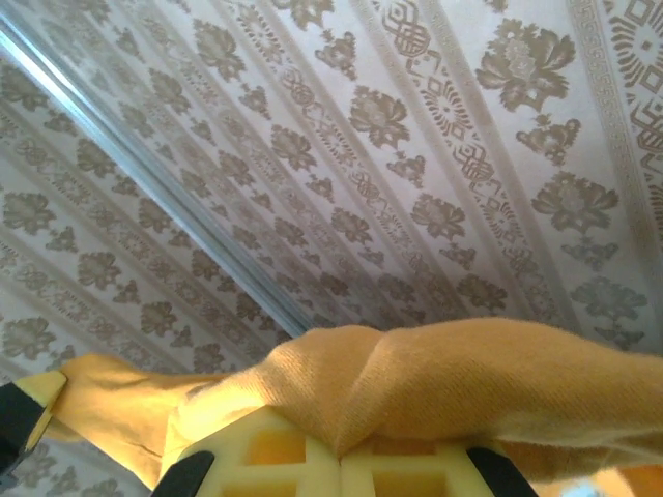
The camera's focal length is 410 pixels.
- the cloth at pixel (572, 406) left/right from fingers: right by 4 cm
